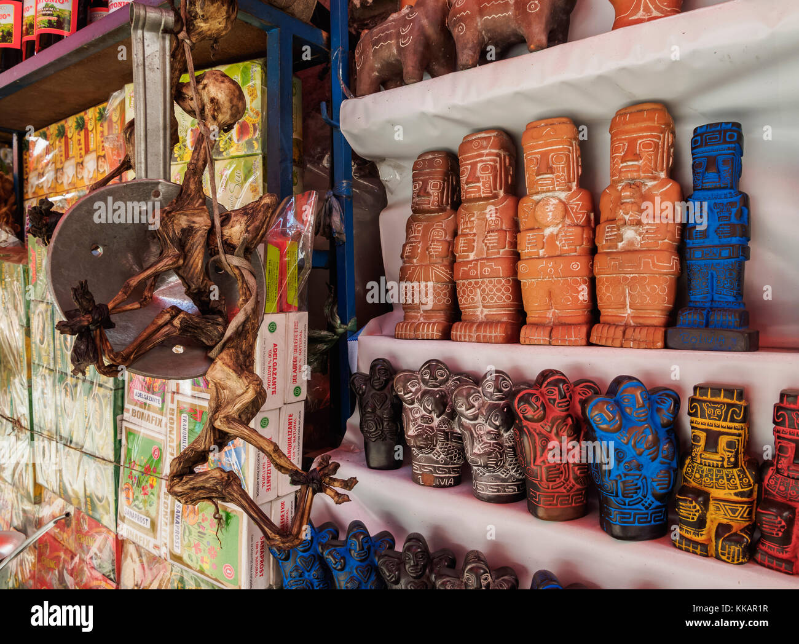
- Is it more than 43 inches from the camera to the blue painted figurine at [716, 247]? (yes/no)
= No.
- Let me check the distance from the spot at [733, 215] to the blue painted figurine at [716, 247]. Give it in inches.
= 1.2
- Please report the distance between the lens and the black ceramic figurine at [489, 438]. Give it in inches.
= 23.8
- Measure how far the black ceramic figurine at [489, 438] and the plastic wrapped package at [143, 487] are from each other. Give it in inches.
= 14.2
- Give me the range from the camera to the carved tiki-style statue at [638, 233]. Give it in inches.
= 23.5
